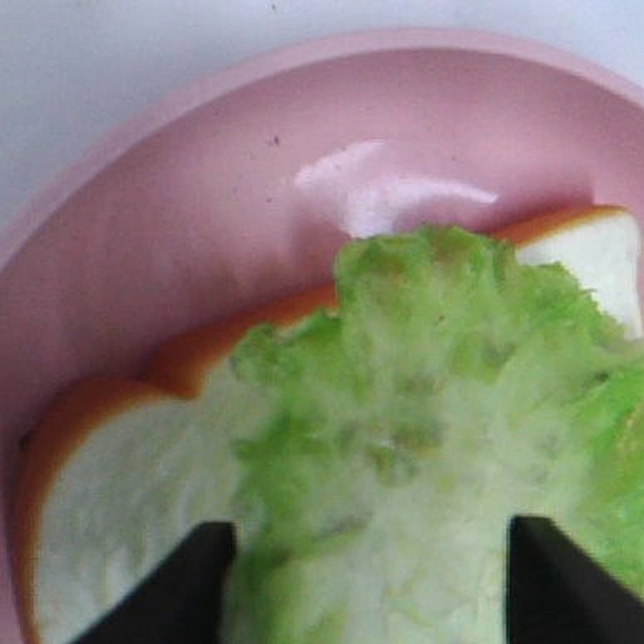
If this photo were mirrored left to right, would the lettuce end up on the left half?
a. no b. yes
b. yes
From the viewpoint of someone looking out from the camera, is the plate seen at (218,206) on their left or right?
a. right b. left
b. left
